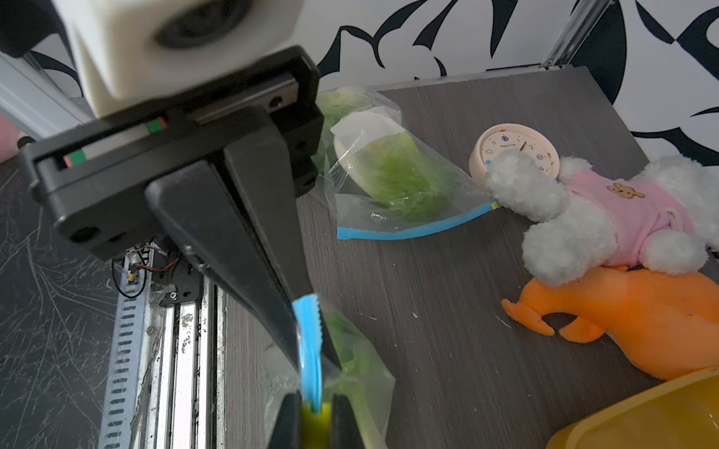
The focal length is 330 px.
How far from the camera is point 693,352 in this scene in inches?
15.00

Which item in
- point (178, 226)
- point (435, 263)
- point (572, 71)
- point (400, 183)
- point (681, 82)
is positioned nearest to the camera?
point (178, 226)

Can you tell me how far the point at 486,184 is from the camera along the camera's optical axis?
0.495 m

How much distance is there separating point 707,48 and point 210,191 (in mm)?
701

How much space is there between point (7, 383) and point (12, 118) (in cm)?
32.1

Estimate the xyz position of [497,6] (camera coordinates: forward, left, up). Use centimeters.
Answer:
(63.1, -24.4, 36.9)

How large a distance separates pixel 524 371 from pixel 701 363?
0.159m

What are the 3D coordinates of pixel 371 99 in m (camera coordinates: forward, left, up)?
(0.487, -0.014, 0.170)

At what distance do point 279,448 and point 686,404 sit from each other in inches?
21.68

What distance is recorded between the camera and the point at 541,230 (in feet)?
1.331

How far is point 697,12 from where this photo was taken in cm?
52.1

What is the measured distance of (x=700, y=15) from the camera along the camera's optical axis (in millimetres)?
517

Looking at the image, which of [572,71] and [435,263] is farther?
[572,71]

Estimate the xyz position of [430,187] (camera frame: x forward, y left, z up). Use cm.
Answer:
(42.6, -8.4, 4.3)

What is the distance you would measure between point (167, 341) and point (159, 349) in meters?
0.012

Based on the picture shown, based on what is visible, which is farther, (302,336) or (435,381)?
(435,381)

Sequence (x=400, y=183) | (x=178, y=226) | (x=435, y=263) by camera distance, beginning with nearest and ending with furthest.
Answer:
1. (x=178, y=226)
2. (x=400, y=183)
3. (x=435, y=263)

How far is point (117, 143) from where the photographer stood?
0.318 ft

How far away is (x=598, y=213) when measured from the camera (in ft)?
1.436

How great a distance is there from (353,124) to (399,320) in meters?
0.251

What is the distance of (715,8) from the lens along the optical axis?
1.646ft

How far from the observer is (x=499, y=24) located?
0.662m

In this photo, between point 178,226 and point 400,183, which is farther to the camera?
point 400,183
